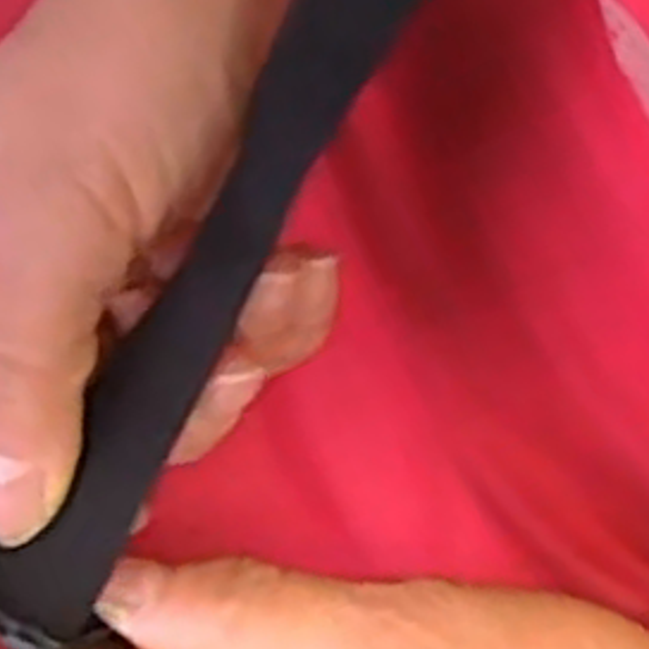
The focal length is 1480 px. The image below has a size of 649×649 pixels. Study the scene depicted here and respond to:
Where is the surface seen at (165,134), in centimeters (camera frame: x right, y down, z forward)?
(-2.7, -3.3, 25.2)

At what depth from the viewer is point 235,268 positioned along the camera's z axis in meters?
0.25

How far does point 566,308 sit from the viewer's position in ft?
1.00

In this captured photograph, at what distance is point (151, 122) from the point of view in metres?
0.25

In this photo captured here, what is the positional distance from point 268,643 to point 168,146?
3.41 inches

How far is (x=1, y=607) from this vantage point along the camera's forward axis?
0.26 metres

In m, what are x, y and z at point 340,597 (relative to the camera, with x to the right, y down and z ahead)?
(0.003, 0.047, 0.261)

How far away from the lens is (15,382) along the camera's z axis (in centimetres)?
24.8

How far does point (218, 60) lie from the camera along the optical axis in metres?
0.25

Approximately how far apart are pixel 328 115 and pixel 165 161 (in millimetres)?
30

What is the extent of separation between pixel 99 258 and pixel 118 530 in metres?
0.05

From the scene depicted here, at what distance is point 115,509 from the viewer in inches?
10.13

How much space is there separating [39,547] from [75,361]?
3.5 centimetres

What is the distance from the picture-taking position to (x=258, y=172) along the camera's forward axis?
252 millimetres

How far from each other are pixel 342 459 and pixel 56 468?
131 mm

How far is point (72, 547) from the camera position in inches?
10.22

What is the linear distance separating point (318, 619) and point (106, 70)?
101 millimetres

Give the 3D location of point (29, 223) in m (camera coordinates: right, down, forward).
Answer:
(-0.050, -0.017, 0.248)
